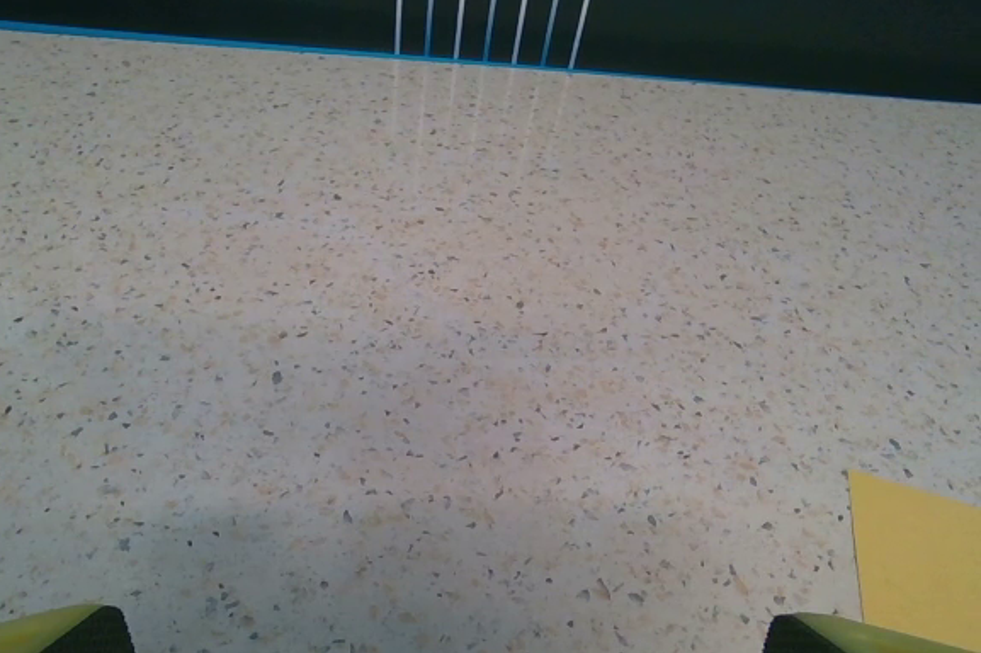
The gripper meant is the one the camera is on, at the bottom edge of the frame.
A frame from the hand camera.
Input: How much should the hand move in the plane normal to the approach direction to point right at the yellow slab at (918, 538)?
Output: Right 14.6 cm and down 5.7 cm.
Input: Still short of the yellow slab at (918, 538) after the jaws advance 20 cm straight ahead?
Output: No.
